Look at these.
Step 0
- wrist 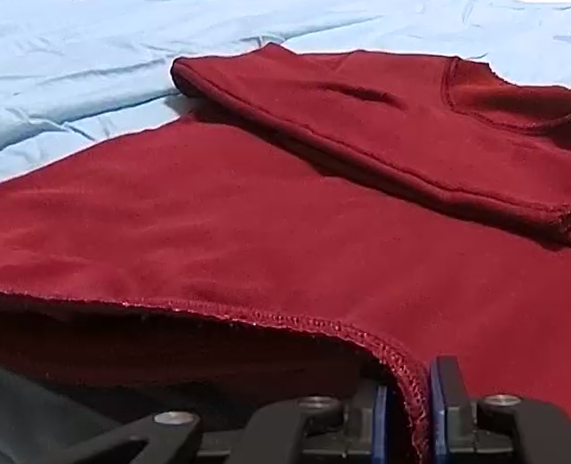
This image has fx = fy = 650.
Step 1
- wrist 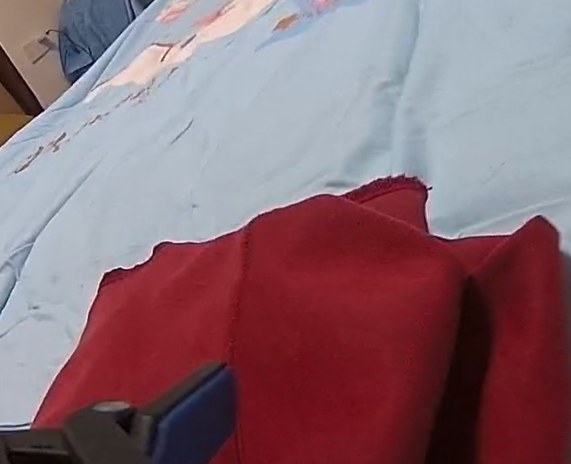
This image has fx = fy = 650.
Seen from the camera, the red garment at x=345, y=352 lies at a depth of 176 mm.
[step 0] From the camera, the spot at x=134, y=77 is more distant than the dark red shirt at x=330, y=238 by 212 mm.
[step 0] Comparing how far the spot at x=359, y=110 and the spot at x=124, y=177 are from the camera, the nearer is the spot at x=124, y=177.
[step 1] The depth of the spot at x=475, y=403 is 166 mm.
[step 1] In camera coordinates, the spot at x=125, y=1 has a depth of 2712 mm.
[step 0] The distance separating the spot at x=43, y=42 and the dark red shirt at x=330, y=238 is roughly 501 mm.
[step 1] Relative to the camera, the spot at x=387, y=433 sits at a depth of 154 mm.
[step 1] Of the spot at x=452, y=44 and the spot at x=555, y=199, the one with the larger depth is the spot at x=452, y=44.
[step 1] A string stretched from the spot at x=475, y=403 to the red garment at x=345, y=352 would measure 37 mm.
